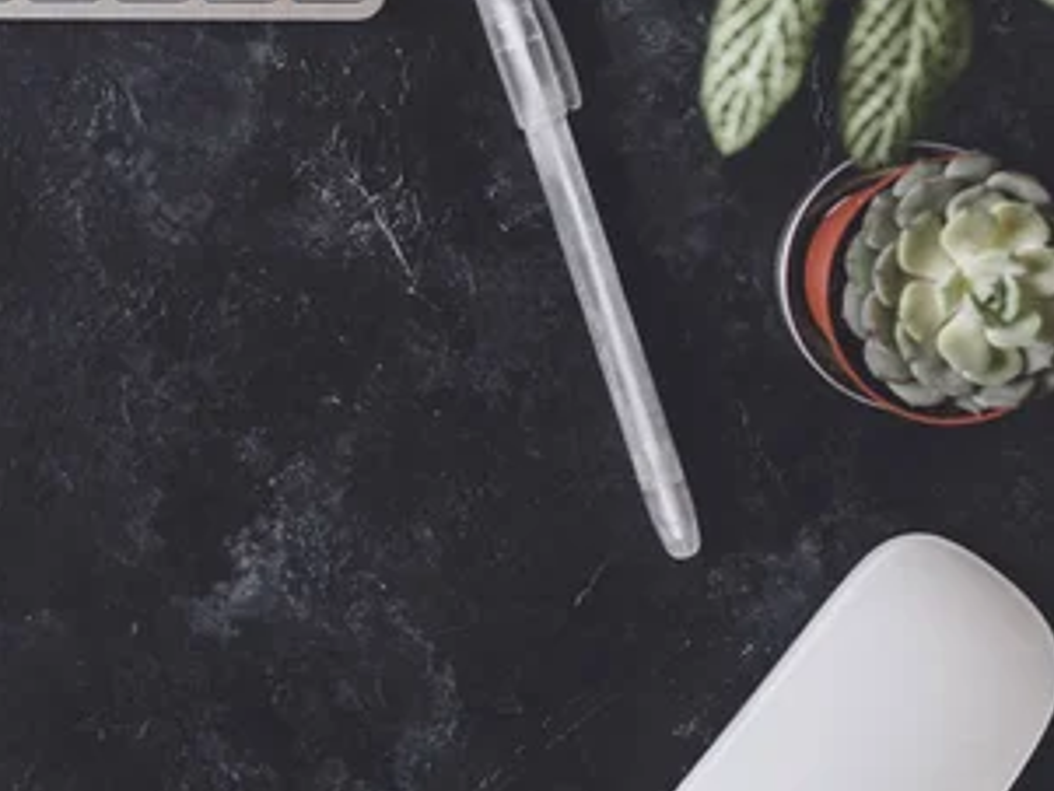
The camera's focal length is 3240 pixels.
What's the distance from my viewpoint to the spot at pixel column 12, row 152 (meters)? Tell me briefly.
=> Approximately 0.711 m.
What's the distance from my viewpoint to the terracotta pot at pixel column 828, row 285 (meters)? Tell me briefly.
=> Approximately 0.687 m.
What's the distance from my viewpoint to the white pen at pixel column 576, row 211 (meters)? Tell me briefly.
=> Approximately 0.702 m.
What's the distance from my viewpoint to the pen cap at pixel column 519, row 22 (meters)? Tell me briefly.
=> Approximately 0.695 m.
